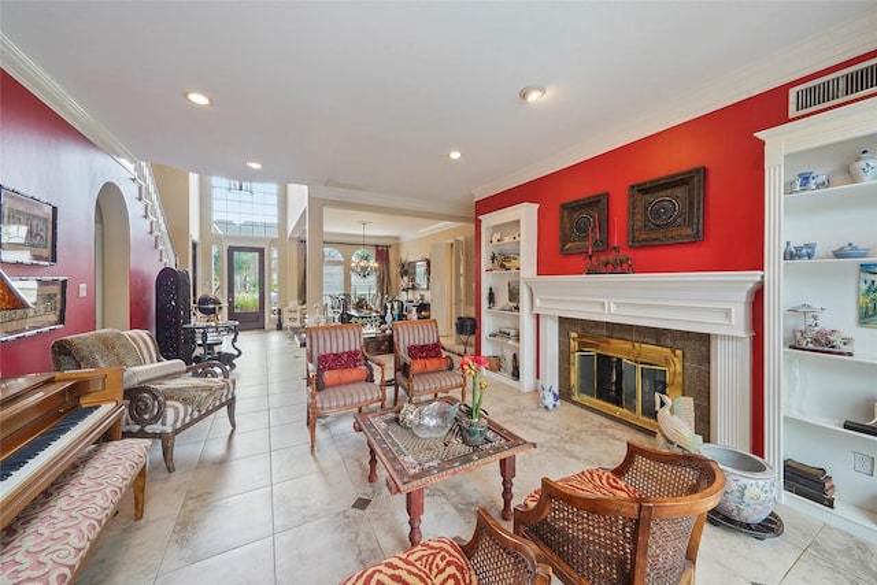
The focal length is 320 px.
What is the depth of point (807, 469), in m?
1.966
